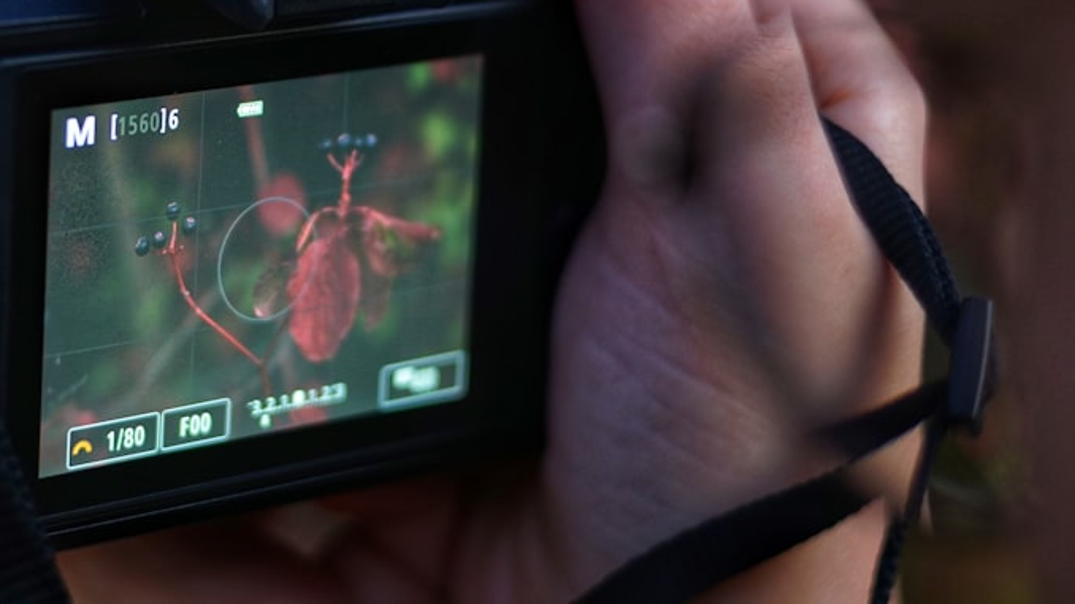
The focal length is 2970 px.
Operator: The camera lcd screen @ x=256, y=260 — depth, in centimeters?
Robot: 39.6 centimeters
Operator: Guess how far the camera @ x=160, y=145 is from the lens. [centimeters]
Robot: 38.4 centimeters
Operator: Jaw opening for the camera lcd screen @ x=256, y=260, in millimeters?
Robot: 65 millimeters
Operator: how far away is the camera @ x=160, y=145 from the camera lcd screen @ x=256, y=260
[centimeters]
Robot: 2.3 centimeters
